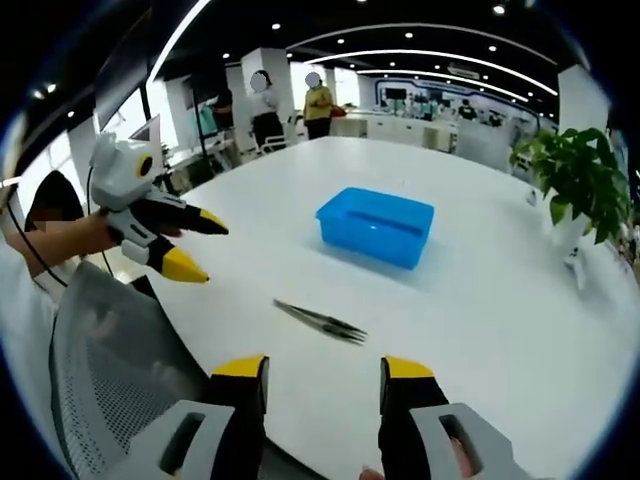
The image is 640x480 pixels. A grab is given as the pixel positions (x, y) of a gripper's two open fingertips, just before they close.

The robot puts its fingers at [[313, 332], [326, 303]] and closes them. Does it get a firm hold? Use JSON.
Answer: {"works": true}

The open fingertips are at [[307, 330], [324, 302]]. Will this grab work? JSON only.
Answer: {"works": true}

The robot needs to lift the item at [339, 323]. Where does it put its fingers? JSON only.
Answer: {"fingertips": [[320, 328], [330, 310]]}

